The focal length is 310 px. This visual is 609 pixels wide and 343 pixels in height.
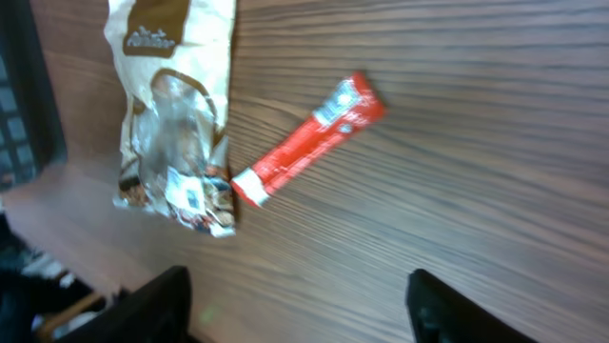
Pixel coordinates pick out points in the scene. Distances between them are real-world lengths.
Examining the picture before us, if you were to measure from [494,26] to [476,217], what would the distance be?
0.117 metres

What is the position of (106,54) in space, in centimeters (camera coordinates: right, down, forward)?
(-21.2, -12.5, 33.1)

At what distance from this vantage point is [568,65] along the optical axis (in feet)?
0.517

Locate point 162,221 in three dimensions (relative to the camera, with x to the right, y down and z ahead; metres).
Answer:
(-0.176, 0.065, 0.388)

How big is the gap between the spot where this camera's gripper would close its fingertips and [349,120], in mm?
141

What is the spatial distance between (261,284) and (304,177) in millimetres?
147

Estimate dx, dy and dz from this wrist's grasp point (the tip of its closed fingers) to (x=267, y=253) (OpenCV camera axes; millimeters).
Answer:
(-34, 50, 219)

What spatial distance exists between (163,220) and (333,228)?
0.777ft

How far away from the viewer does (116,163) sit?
15.49 inches

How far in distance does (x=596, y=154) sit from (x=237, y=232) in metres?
0.287

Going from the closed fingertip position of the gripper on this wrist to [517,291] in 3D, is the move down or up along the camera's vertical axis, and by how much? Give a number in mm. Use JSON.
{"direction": "down", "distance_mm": 47}

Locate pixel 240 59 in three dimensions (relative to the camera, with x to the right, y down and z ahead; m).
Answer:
(-0.050, -0.090, 0.251)

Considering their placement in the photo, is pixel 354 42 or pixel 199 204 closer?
pixel 354 42

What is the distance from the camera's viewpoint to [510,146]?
0.182m

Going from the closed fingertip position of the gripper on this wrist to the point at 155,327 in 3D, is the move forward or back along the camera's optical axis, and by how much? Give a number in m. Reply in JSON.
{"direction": "back", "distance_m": 0.021}

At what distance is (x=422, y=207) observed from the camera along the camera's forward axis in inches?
8.65

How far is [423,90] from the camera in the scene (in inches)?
7.65

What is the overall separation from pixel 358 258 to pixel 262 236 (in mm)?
100

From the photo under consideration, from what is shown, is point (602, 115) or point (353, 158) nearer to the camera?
point (602, 115)

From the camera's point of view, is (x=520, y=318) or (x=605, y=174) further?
(x=520, y=318)

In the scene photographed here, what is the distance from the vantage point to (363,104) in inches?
8.09

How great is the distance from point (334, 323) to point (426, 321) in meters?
0.245

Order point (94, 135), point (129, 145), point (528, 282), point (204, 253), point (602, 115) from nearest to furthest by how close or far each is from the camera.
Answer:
point (602, 115) < point (528, 282) < point (129, 145) < point (204, 253) < point (94, 135)

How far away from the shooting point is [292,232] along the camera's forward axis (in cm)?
28.7

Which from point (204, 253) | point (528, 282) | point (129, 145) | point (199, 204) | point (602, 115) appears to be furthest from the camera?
point (204, 253)

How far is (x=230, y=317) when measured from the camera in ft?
1.270

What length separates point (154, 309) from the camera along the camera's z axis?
0.072 m
